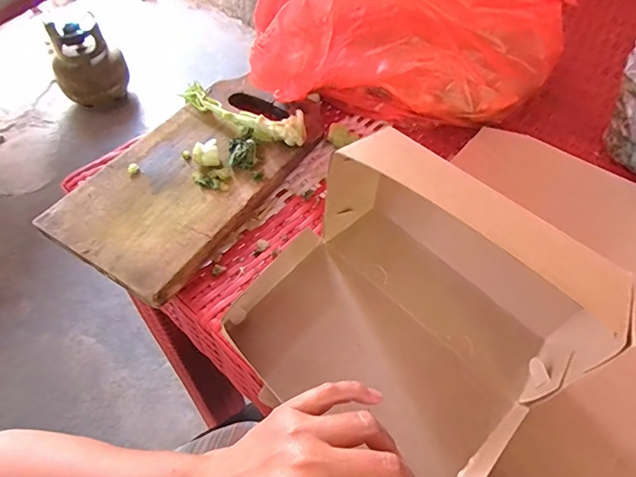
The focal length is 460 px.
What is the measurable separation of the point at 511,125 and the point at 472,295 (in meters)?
0.249

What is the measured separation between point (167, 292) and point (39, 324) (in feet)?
3.383

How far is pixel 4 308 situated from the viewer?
1195 mm

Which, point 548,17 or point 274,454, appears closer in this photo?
point 274,454

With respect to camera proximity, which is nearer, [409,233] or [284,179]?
[409,233]

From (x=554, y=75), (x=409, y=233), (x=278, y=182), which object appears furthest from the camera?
(x=554, y=75)

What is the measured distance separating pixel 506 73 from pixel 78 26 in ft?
4.831

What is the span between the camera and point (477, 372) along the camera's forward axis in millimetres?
320

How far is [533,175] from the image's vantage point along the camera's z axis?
45.3 cm

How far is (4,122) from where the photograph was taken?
1581 mm

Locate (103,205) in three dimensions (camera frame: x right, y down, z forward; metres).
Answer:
(-0.193, -0.030, 0.408)

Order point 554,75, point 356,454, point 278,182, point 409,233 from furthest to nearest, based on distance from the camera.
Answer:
point 554,75 → point 278,182 → point 409,233 → point 356,454

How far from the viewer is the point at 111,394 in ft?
3.561

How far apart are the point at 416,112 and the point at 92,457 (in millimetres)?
431

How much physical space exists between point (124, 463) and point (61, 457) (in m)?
0.052

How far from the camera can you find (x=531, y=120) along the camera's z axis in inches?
20.22

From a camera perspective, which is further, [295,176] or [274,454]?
[295,176]

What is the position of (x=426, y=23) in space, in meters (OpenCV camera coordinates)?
(0.099, -0.198, 0.430)

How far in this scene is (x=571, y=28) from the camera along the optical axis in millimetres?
617

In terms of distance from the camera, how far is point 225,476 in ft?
0.862

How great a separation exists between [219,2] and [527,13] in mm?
1935

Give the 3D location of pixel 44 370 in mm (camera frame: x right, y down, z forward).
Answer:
(-682, 328, 1125)

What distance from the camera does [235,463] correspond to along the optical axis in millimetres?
268
